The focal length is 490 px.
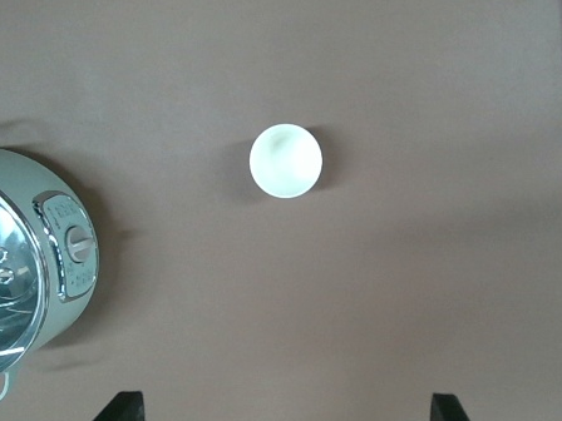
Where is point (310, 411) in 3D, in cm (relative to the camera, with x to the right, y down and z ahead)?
(4.0, 27.5, 64.8)

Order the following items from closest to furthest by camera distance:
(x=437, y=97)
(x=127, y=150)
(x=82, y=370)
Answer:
(x=437, y=97)
(x=127, y=150)
(x=82, y=370)

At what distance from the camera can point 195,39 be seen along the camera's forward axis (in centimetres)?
58.6

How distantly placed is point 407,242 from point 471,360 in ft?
0.61

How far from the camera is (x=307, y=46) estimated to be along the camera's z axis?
57.7 cm

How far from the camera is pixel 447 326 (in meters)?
0.62

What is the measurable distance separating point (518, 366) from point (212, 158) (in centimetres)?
48.5

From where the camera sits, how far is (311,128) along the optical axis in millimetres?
592

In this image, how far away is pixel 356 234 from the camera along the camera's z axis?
607mm

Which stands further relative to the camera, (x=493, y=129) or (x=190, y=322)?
(x=190, y=322)

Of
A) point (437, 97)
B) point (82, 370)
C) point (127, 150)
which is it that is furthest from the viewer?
point (82, 370)

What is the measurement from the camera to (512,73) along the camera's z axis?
0.56 m

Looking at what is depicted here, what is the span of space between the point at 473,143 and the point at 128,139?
0.42m

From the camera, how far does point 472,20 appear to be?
0.56 m

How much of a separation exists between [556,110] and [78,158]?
584 mm

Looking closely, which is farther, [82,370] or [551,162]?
[82,370]

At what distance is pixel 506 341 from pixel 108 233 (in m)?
0.54

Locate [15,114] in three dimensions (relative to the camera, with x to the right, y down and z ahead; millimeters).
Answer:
(-318, -115, 614)

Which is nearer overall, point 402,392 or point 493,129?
point 493,129

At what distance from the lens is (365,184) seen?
597mm

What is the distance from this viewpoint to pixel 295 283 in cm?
62.2

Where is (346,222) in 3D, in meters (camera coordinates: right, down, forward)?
(0.083, 0.015, 0.606)

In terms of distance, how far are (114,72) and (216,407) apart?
0.45 metres
